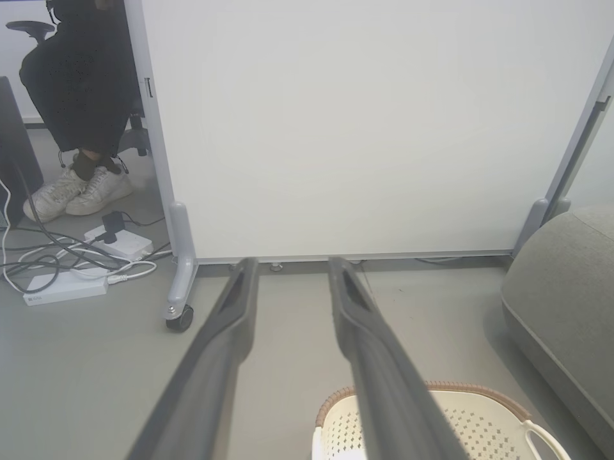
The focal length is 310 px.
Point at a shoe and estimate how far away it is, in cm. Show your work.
Pixel: (109, 187)
Endpoints: (67, 205), (126, 173)
Apparent size = √((126 − 67)² + (205 − 173)²) = 67 px
Real size ≈ 25.3 cm
Distance from the camera = focal length × real size / apparent size = 310 × 25.3 / 67 = 117.1 cm
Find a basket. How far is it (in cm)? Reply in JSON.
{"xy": [493, 425], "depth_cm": 44.1}
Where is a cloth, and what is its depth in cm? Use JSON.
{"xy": [78, 72], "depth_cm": 103.5}
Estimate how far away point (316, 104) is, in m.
0.64
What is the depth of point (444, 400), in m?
0.45
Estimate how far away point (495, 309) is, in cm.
81.0
